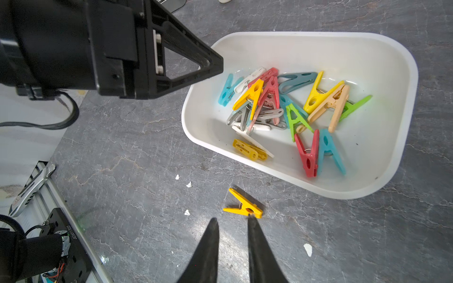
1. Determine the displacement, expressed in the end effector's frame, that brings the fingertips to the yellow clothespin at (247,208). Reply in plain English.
The TCP reaches the yellow clothespin at (247,208) after a tool-frame translation of 24 mm right, 94 mm down and 94 mm forward.
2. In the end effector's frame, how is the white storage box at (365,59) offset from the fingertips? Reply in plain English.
Using the gripper's own axes, the move from the fingertips to the white storage box at (365,59) is 151 mm right, 80 mm up and 136 mm forward.
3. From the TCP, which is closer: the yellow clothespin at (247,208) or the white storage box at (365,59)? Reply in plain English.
Out of the yellow clothespin at (247,208) and the white storage box at (365,59), the TCP is closer to the yellow clothespin.
